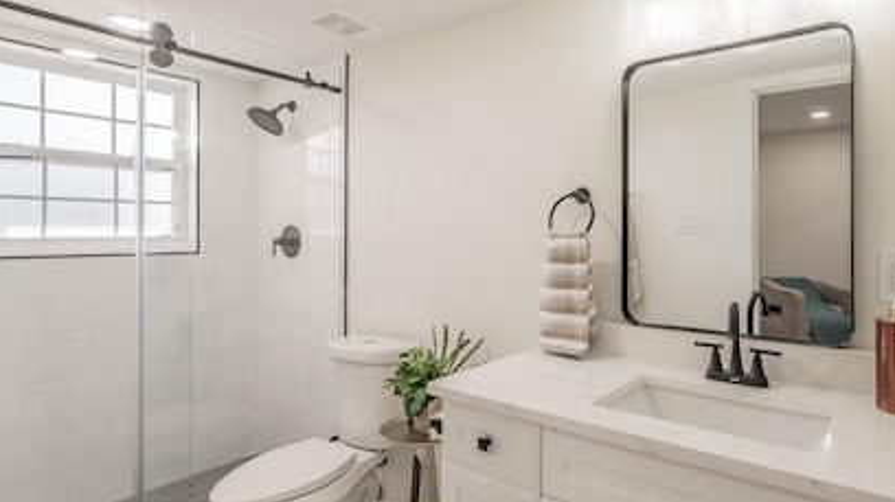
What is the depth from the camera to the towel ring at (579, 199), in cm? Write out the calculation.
Edge pixels: (548, 211), (596, 211)
Real span parallel to the image plane ~ 15.8 cm
Span in the image = 596 - 548 = 48 px
Focal length ~ 520 px
Distance from the camera = focal length * real span / span in the image = 520 * 15.8 / 48 = 171.2 cm
